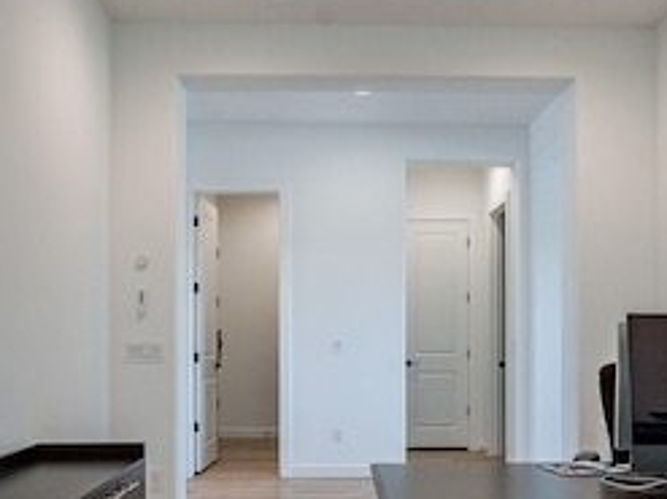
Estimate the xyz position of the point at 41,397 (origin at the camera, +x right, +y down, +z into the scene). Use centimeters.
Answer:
(-118, 61, 297)

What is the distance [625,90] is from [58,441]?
11.2ft

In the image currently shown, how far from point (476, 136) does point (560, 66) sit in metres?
2.14

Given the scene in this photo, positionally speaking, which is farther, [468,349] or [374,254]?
[468,349]

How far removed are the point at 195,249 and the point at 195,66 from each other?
7.39ft

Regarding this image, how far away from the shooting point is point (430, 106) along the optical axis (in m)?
5.79

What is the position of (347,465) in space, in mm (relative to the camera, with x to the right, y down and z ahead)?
(111, 1798, 5973)

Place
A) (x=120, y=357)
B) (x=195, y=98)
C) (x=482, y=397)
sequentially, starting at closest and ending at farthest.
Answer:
(x=120, y=357) < (x=195, y=98) < (x=482, y=397)

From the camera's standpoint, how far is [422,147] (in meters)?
6.36

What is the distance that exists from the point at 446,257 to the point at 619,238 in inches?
149

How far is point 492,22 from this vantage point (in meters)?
4.21

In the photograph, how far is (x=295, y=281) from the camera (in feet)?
20.1

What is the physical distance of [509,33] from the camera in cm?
426

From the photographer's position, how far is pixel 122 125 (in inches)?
164

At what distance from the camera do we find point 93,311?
3719 mm

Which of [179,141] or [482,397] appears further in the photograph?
[482,397]

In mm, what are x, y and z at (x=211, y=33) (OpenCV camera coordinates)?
(-648, -1114, 4229)

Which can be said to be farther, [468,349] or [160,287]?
[468,349]

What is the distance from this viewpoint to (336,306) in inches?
241

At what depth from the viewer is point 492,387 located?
23.9ft

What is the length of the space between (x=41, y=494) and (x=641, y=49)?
3744mm

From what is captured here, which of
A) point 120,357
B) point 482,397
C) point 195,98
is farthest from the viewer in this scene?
point 482,397

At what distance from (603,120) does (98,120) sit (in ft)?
8.72
